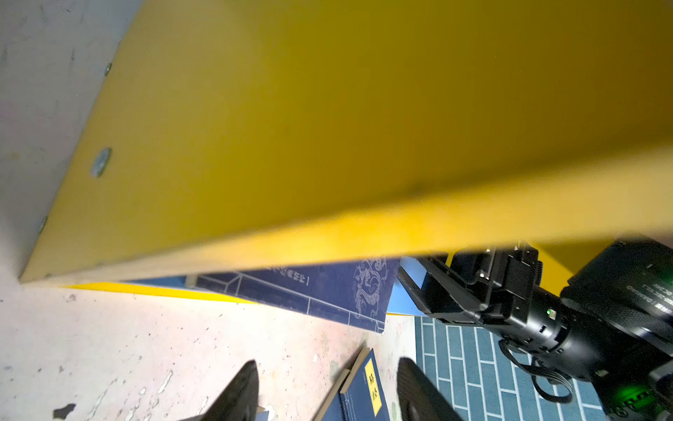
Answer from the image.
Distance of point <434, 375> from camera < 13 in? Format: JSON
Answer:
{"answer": false}
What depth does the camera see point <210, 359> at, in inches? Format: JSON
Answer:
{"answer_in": 9.3}
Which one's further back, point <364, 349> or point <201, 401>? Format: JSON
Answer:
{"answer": "point <364, 349>"}
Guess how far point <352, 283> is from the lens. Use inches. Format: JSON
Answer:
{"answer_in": 6.6}
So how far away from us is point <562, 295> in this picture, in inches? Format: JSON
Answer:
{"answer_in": 7.1}
